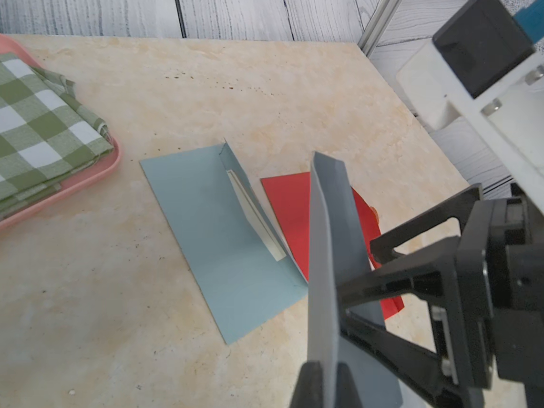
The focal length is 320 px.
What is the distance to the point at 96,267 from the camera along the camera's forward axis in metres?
0.32

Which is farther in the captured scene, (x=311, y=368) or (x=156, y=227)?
(x=156, y=227)

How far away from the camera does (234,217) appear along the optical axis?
15.48 inches

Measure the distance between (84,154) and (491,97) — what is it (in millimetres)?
365

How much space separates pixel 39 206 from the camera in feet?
1.07

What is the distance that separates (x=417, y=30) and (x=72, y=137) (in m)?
0.66

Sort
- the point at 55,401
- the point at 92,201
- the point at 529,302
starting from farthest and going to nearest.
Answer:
1. the point at 92,201
2. the point at 55,401
3. the point at 529,302

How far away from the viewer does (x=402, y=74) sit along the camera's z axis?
118 millimetres

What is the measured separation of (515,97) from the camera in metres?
0.10

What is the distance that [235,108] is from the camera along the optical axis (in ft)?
1.60

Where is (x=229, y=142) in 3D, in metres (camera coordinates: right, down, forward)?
(-0.054, -0.079, 0.450)

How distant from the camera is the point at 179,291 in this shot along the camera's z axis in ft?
1.09

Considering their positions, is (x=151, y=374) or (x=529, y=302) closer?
(x=529, y=302)

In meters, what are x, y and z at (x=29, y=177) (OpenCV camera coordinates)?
(-0.218, -0.024, 0.326)

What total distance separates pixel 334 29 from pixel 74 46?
1.628 feet

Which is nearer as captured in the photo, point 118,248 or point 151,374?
point 151,374

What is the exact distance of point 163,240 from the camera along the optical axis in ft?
1.15

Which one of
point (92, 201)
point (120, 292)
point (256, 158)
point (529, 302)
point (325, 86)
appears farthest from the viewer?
point (325, 86)

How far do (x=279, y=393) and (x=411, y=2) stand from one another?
71.7 cm

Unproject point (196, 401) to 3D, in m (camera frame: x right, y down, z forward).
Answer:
(-0.062, 0.157, 0.292)

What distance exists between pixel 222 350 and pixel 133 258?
4.71 inches

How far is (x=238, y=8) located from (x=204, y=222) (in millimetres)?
386

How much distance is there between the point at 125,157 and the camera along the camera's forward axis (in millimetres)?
386
